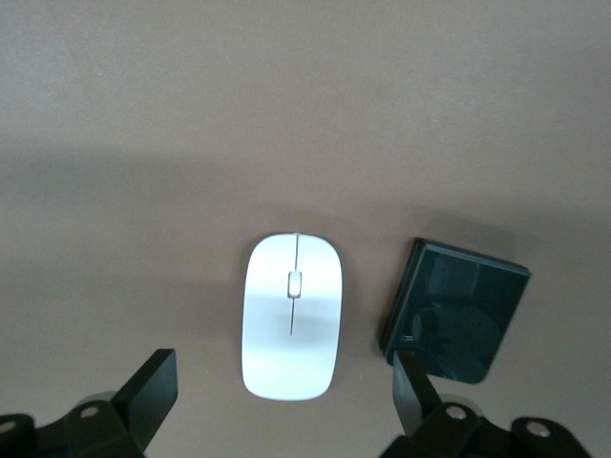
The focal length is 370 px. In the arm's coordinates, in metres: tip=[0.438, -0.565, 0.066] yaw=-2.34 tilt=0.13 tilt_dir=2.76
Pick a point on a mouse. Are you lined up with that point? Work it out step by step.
Mouse: at (291, 316)
Where the gripper would land: (286, 324)
Gap right in the picture ≈ 0.003 m
Gap up in the picture ≈ 0.006 m
Picture right, in the arm's axes = (cos(yaw), sin(yaw)) = (cos(-2.34), sin(-2.34)) = (-0.696, -0.718)
Picture up, in the arm's axes = (-sin(yaw), cos(yaw)) = (0.718, -0.696)
Move = gap right * picture right + gap up * picture up = 0.003 * (-0.696, -0.718) + 0.006 * (0.718, -0.696) = (0.002, -0.006) m
Goal = tip + move = (0.438, -0.565) + (0.002, -0.006) = (0.440, -0.571) m
Length of the move = sqrt(0.002^2 + (-0.006)^2) = 0.006 m
Lined up (within 0.02 m)? 0.006 < 0.02, so yes
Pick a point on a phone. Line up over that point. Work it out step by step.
Phone: at (456, 310)
Where the gripper would land: (286, 324)
Gap right in the picture ≈ 0.103 m
Gap up in the picture ≈ 0.002 m
Picture right, in the arm's axes = (cos(yaw), sin(yaw)) = (cos(-2.34), sin(-2.34)) = (-0.696, -0.718)
Picture up, in the arm's axes = (-sin(yaw), cos(yaw)) = (0.718, -0.696)
Move = gap right * picture right + gap up * picture up = 0.103 * (-0.696, -0.718) + 0.002 * (0.718, -0.696) = (-0.070, -0.075) m
Goal = tip + move = (0.438, -0.565) + (-0.070, -0.075) = (0.368, -0.640) m
Length of the move = sqrt((-0.070)^2 + (-0.075)^2) = 0.103 m
Lined up to begin with (within 0.02 m)? 0.103 >= 0.02, so no
